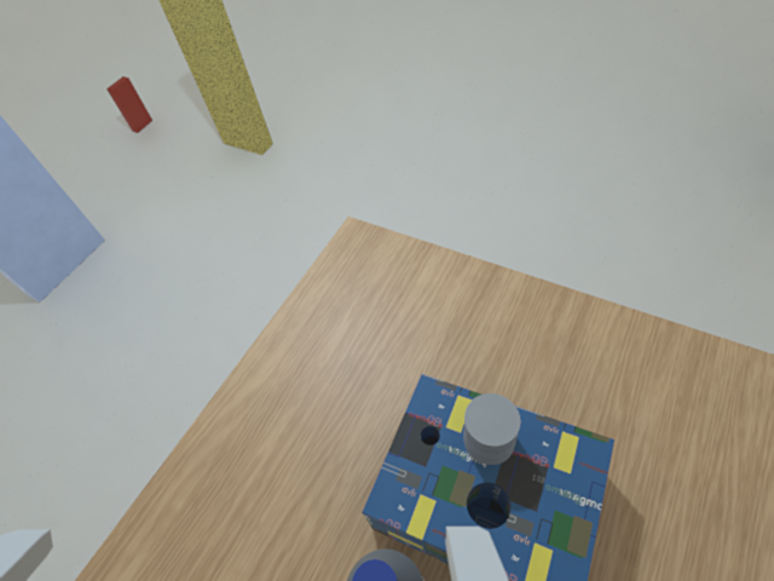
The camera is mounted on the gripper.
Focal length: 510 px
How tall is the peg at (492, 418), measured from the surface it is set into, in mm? Approximately 54 millimeters
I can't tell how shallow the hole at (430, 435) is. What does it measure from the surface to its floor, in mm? Approximately 30 millimeters
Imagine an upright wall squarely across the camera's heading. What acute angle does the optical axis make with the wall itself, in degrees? Approximately 36 degrees
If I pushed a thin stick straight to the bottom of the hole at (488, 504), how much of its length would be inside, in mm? Approximately 57 millimeters
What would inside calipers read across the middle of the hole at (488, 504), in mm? Approximately 40 millimeters
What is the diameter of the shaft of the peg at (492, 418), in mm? Approximately 49 millimeters
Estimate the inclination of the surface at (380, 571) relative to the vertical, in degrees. Approximately 90 degrees
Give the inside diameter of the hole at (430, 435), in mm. Approximately 20 millimeters
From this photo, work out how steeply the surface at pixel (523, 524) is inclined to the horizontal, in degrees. Approximately 0 degrees
